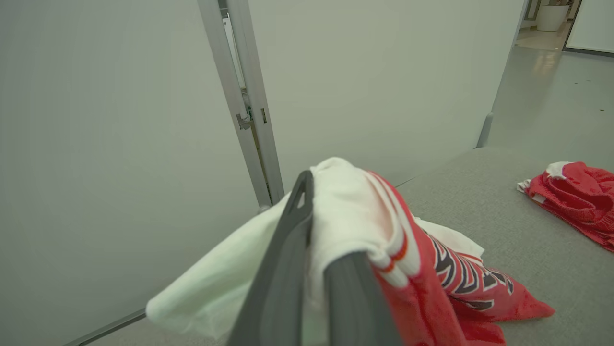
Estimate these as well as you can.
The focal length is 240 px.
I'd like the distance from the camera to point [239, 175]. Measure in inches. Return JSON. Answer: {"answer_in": 21.5}
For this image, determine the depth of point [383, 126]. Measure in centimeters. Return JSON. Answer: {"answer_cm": 70.7}
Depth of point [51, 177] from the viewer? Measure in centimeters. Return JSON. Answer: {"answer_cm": 37.3}
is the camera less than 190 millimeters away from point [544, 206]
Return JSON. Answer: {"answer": false}
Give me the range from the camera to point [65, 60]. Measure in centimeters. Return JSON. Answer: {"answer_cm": 32.2}
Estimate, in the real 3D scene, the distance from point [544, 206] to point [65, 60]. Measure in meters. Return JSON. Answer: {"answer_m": 0.775}
